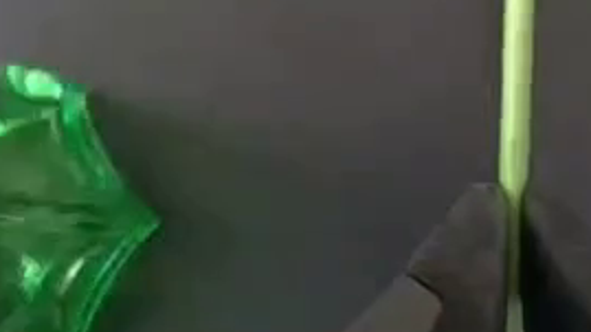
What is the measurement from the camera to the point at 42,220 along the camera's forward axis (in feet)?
0.481

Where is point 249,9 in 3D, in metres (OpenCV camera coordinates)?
(-0.009, -0.034, 0.157)

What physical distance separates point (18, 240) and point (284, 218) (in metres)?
0.048

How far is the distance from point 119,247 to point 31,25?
0.175ft

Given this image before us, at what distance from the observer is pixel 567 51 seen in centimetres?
14.5

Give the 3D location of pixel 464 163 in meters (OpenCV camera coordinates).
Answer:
(0.036, 0.000, 0.148)

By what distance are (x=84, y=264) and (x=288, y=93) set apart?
0.051 meters

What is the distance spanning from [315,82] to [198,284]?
0.048 metres

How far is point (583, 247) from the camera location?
0.077 m

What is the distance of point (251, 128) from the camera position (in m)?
0.156

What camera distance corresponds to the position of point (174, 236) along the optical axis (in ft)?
0.515

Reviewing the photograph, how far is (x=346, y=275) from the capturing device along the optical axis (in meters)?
0.151

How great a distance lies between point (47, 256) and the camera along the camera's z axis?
0.146m

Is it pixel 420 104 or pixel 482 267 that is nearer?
pixel 482 267

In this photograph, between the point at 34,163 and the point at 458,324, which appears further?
the point at 34,163

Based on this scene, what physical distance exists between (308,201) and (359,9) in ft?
0.138

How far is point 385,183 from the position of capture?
150 millimetres

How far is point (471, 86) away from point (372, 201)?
0.105 ft

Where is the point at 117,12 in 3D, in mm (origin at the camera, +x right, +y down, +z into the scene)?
(-37, -33, 161)

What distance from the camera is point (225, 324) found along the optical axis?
15.5cm

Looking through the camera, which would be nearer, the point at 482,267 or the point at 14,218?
the point at 482,267
